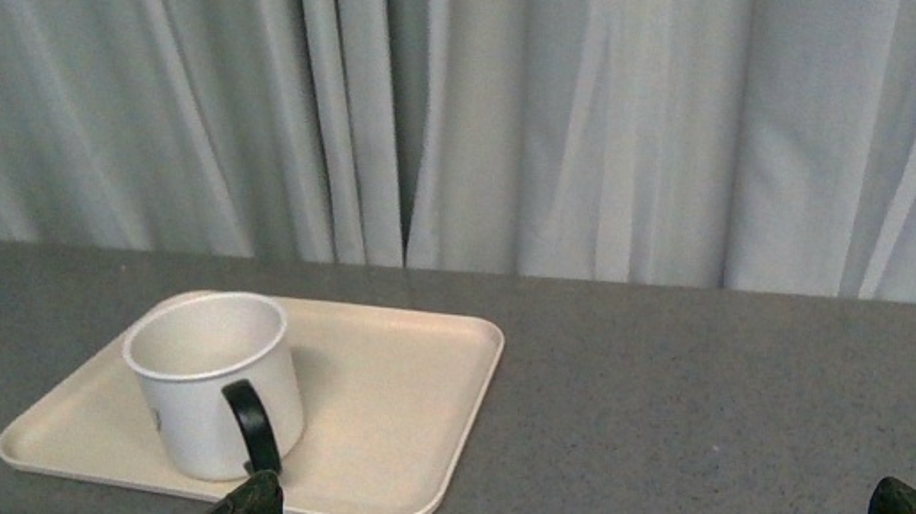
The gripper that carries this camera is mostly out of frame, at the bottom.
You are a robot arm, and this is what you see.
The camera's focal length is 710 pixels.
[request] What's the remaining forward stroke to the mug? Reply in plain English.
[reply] Measured along the approach axis, the fingertips are short of the mug by 258 millimeters.
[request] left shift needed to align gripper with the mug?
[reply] Yes
